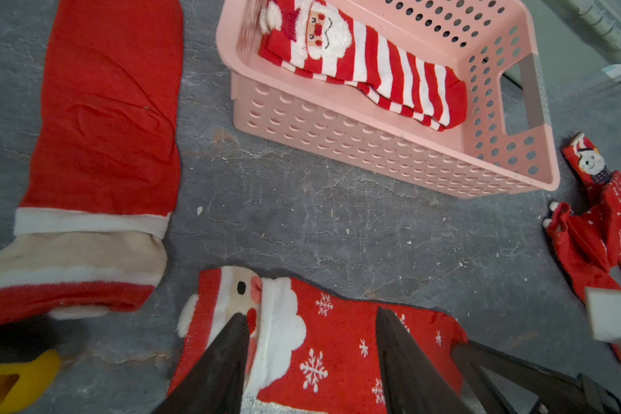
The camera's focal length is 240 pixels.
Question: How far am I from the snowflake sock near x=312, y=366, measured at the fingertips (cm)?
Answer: I estimate 9.9 centimeters.

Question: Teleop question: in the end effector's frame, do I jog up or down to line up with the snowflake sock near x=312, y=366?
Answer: Shift down.

